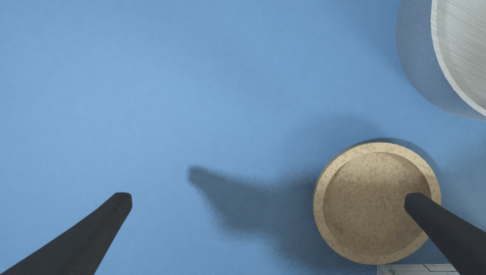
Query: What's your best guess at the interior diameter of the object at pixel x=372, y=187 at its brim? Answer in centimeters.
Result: 4.6 cm
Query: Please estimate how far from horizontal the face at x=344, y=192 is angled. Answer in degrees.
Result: 0 degrees
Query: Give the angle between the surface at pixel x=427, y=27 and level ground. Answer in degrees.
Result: 90 degrees
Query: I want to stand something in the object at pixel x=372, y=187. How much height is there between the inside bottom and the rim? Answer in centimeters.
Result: 1.0 cm
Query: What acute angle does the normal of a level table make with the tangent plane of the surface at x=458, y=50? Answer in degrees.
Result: 90 degrees
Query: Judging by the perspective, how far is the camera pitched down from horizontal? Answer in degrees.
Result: 82 degrees
